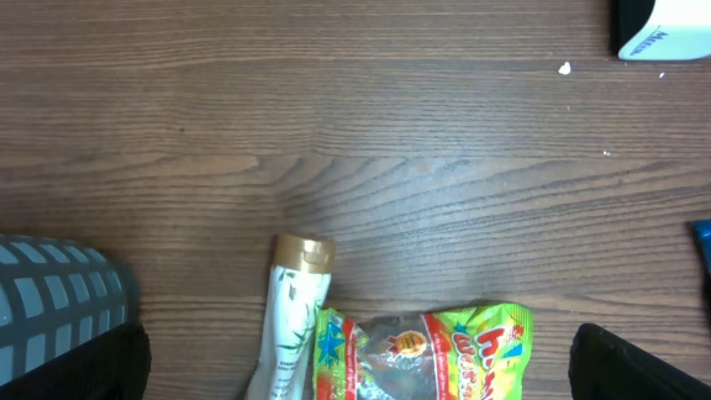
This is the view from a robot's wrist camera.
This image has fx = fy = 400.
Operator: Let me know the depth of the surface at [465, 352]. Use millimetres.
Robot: 304 mm
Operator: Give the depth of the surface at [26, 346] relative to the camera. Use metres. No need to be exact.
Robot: 0.20 m
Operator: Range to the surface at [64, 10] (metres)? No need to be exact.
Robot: 0.36 m
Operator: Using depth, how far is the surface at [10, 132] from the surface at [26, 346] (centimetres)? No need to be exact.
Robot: 25 cm
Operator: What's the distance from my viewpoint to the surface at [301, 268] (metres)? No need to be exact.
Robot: 0.30 m
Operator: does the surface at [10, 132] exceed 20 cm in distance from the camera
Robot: yes
